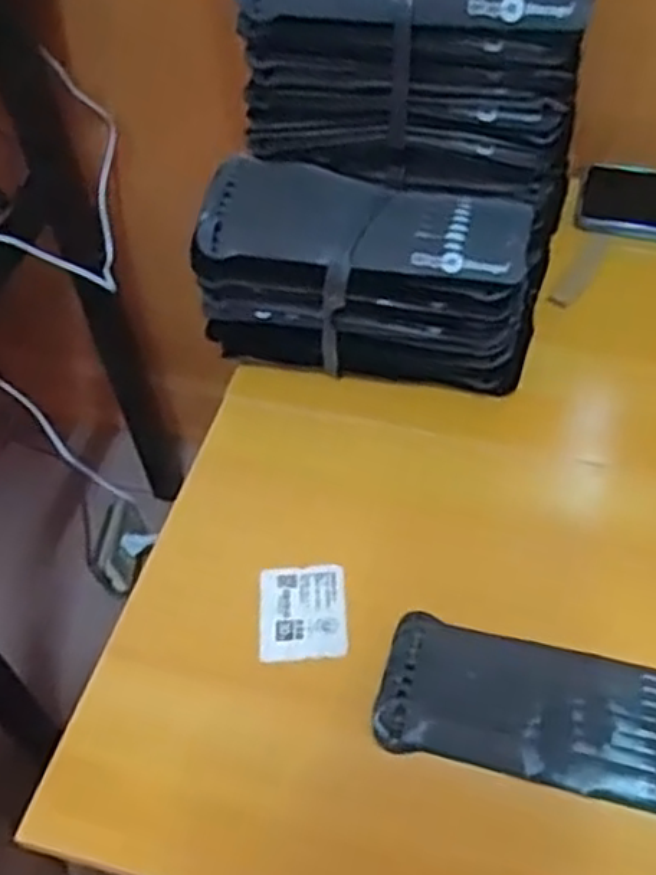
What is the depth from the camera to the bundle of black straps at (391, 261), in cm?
59.9
